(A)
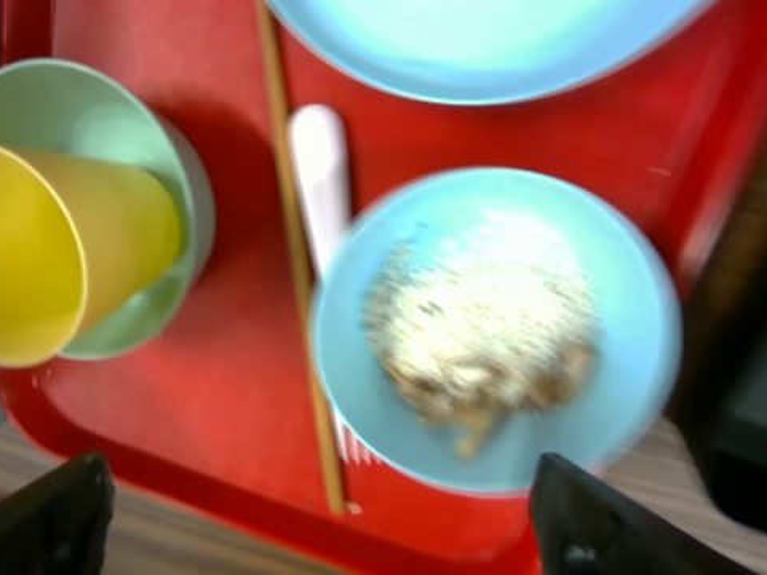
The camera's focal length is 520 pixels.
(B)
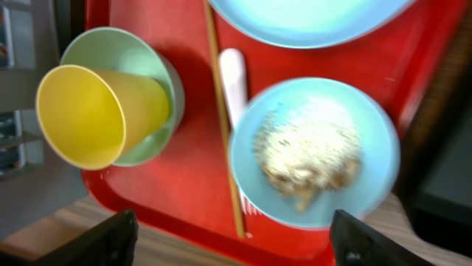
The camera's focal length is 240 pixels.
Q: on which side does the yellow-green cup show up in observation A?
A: Left.
